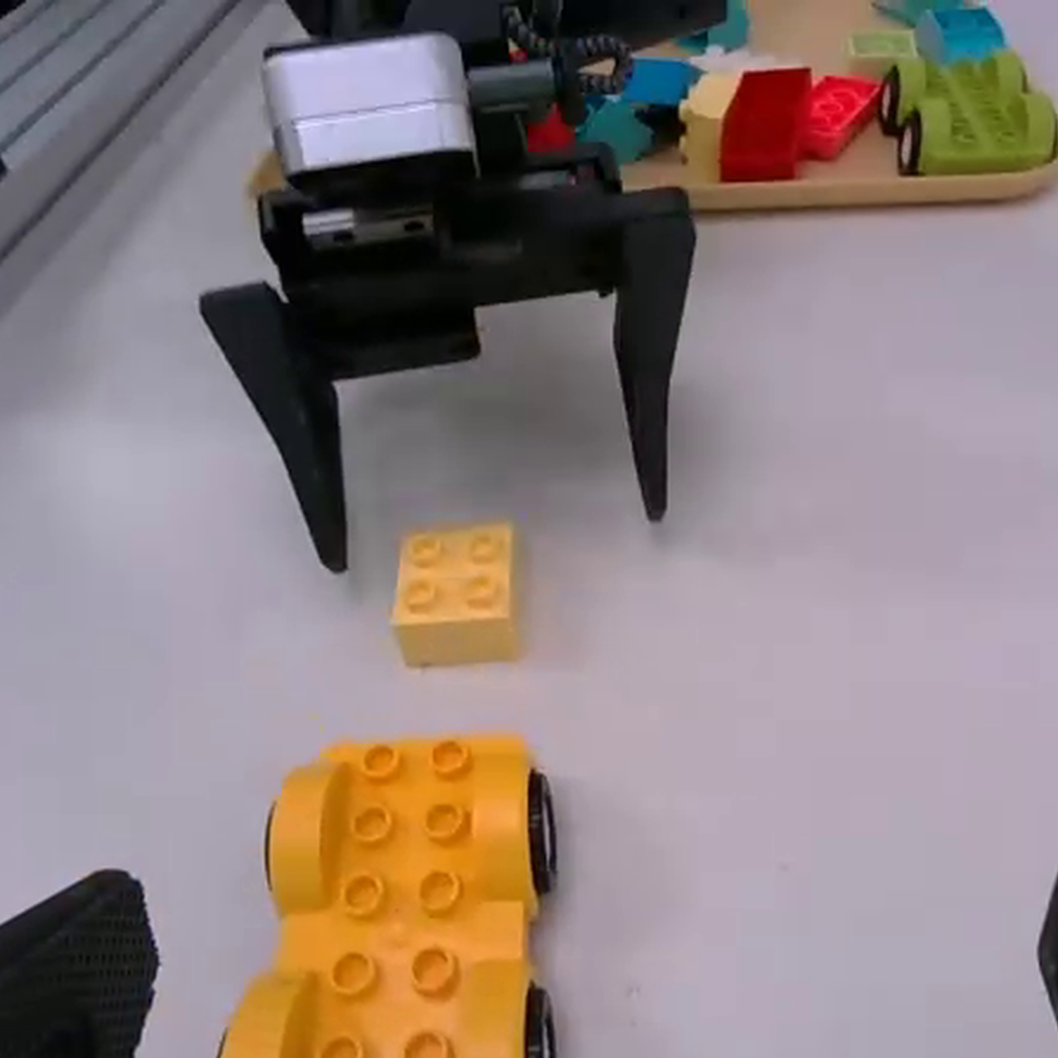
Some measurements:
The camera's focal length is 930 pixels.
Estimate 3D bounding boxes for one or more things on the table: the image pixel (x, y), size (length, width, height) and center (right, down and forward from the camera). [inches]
- yellow toy brick: [455, 597], [1.3, 1.3, 0.9], [-0.7, 0.8, 10.3] in

